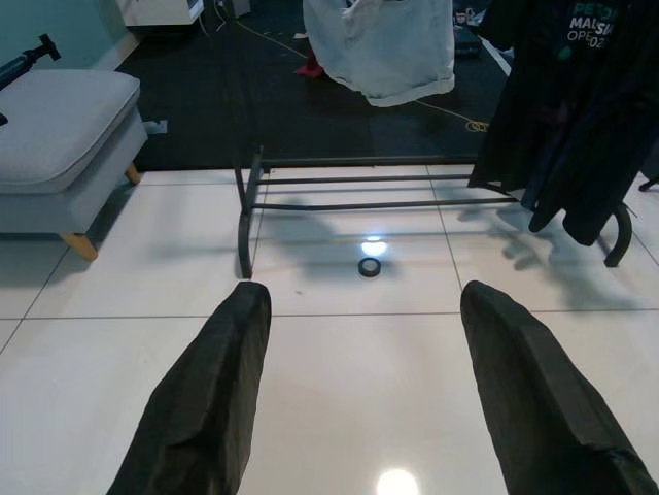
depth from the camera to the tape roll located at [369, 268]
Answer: 109.6 cm
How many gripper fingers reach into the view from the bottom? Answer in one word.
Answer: Two
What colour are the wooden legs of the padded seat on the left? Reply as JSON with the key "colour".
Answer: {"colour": "light brown"}
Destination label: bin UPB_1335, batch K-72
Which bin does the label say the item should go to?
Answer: Bin UPB_1335
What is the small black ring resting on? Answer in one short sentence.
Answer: The small black ring is resting on the tiled floor.
